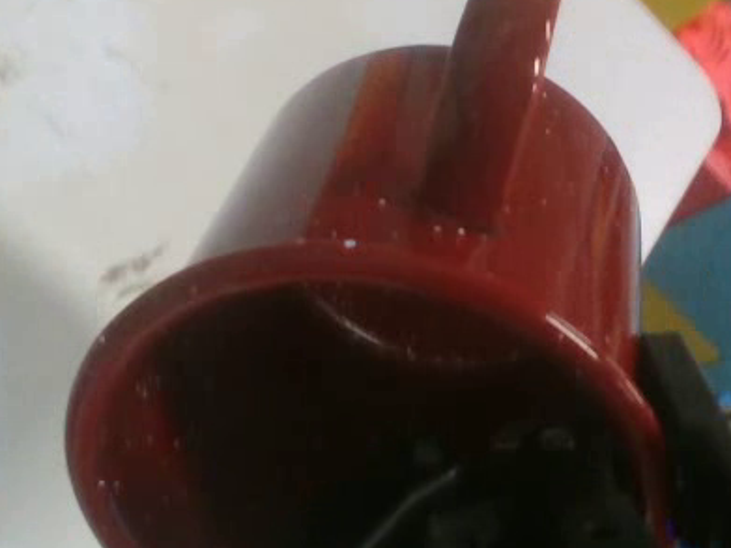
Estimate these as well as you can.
[request] Report the depth value at the point at [475, 333]. [inches] Answer in a sentence.
[reply] The distance between the lens and the point at [475, 333] is 8.9 inches.
[request] So how much further back is the red mug at [391, 326] than the point at [331, 92], then in inches? Answer in a sentence.
[reply] Subtracting the depth of the point at [331, 92] from that of the red mug at [391, 326] gives 1.7 inches.
[request] Give me the direct distance from the point at [365, 378] to the red mug at [391, 326]. [inches] Answer in a sentence.
[reply] Measured point to point, the point at [365, 378] and the red mug at [391, 326] are 0.5 inches apart.
[request] Determine the additional camera distance of the point at [217, 103] over the point at [522, 238]. [inches] Answer in a sentence.
[reply] The difference in camera distance, the point at [217, 103] minus the point at [522, 238], is 10.5 inches.
[request] What's the z-distance of the point at [365, 378] from the camera in inches? Tell me briefly.
[reply] The point at [365, 378] sits 8.9 inches from the camera.
[request] Would you say the point at [447, 251] lies more than 2.3 inches from where the camera is? Yes or no?
[reply] Yes.
[request] I want to know how far the point at [361, 270] is from the camera. [inches] Answer in a sentence.
[reply] The point at [361, 270] lies at roughly 5.4 inches from the camera.
